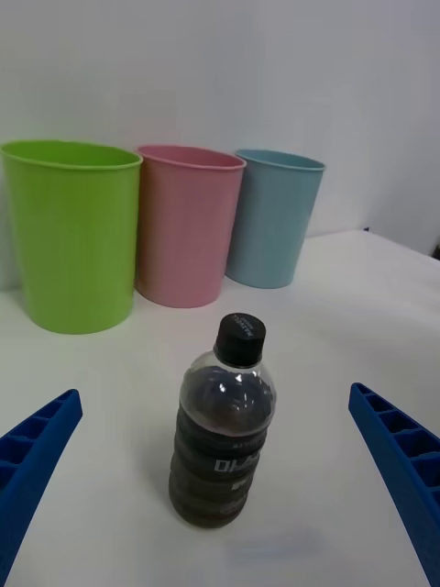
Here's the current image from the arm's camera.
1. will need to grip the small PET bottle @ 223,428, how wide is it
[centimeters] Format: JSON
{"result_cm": 6.5}
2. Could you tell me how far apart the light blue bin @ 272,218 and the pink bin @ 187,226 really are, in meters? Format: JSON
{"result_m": 0.170}
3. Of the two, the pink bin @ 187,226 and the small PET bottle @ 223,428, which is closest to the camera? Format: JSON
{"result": "small PET bottle"}
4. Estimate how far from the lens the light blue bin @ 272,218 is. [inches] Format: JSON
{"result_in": 24.0}
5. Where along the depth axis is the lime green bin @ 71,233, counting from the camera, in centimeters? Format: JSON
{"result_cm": 41.5}
